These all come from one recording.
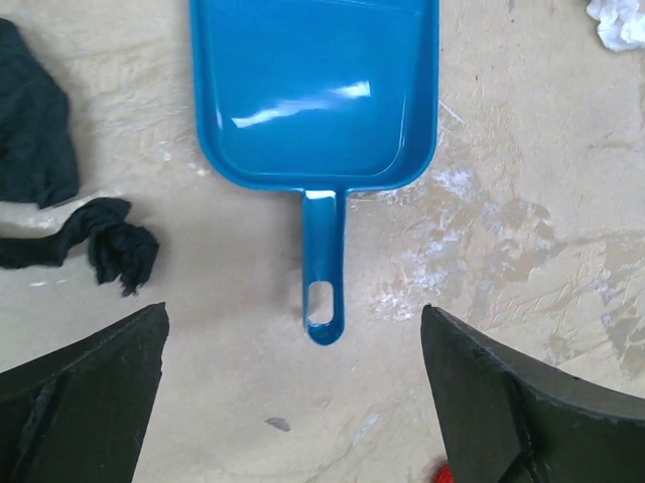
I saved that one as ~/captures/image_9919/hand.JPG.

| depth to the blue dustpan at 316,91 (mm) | 219 |
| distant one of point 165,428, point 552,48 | point 552,48 |
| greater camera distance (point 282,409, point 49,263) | point 282,409 |
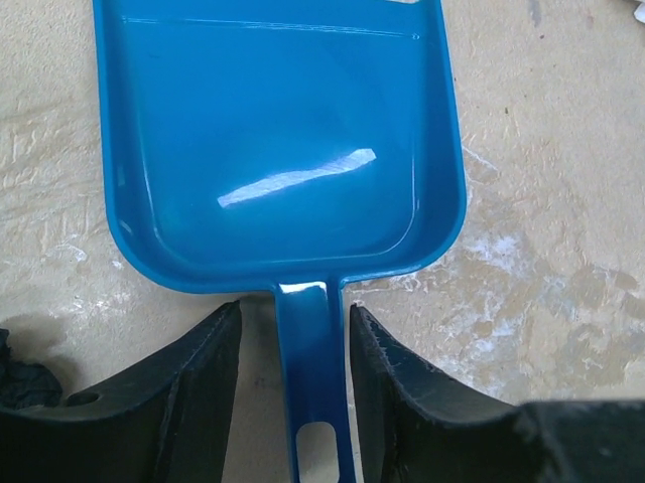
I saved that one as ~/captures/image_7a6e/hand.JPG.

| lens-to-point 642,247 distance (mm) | 189 |
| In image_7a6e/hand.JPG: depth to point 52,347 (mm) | 138 |
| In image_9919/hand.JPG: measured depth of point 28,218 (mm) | 193 |
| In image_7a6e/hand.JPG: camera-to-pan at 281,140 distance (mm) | 155 |
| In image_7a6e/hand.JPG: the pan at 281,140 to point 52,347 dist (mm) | 103 |
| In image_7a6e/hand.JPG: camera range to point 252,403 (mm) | 150 |
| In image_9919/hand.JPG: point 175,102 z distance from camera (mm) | 205 |
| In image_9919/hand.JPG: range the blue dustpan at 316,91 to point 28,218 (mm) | 149 |
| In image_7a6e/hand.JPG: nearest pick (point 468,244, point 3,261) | point 3,261 |
